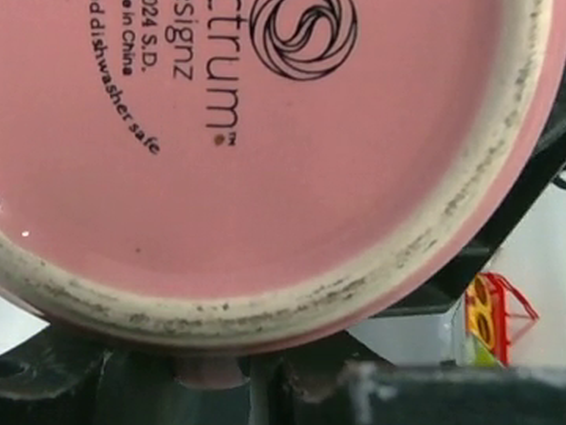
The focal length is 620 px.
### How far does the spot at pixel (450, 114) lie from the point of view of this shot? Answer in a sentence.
The range from the camera to the spot at pixel (450, 114) is 0.079 m.

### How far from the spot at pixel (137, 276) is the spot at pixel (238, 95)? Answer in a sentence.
The actual distance between the spot at pixel (238, 95) and the spot at pixel (137, 276) is close to 0.027 m.

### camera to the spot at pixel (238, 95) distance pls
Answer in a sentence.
Relative to the camera, the spot at pixel (238, 95) sits at a depth of 0.078 m.

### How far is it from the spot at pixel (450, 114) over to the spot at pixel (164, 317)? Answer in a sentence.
The segment joining the spot at pixel (450, 114) and the spot at pixel (164, 317) has a length of 0.044 m.

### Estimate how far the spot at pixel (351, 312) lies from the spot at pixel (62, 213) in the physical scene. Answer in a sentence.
The spot at pixel (62, 213) and the spot at pixel (351, 312) sit about 0.040 m from each other.

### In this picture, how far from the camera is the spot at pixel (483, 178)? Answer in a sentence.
The spot at pixel (483, 178) has a depth from the camera of 0.078 m.

